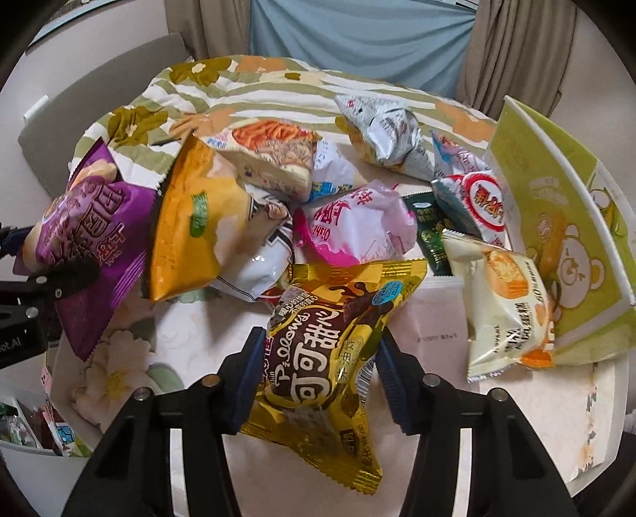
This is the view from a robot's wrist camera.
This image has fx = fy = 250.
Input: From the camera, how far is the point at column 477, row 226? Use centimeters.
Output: Somewhere near 17.1 cm.
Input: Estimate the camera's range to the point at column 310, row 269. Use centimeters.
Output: Maybe 14.7 cm.
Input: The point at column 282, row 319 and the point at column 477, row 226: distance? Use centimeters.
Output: About 17.2 cm apart.
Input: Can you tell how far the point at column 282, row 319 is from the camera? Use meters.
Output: 0.109 m from the camera.
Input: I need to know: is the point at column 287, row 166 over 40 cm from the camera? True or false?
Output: false
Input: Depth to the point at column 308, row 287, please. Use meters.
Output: Its depth is about 0.127 m.
